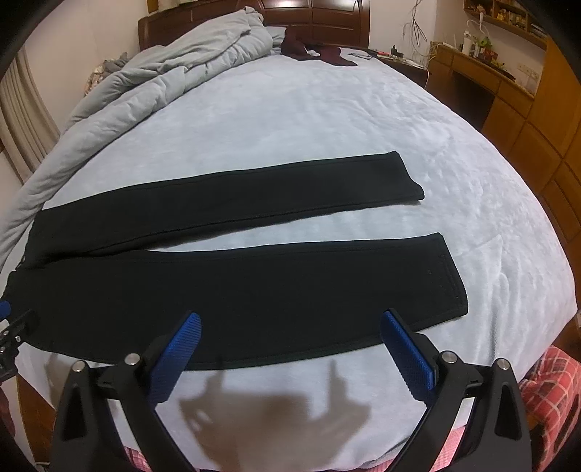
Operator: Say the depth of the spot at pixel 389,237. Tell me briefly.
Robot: Maybe 276 mm.
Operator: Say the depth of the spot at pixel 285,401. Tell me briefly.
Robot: Maybe 173 mm.
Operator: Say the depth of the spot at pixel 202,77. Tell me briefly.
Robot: Maybe 716 mm.
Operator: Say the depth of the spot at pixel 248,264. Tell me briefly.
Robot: Maybe 249 mm.
